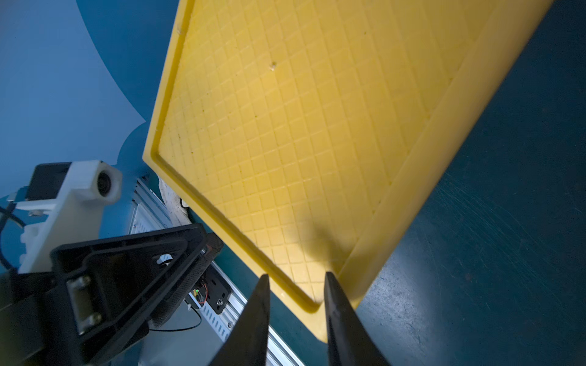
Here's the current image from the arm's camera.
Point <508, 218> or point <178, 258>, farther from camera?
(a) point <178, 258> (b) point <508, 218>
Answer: b
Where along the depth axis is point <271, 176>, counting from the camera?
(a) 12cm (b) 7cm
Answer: a
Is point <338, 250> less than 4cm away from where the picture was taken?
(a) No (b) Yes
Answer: a
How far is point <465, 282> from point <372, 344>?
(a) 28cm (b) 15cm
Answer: a
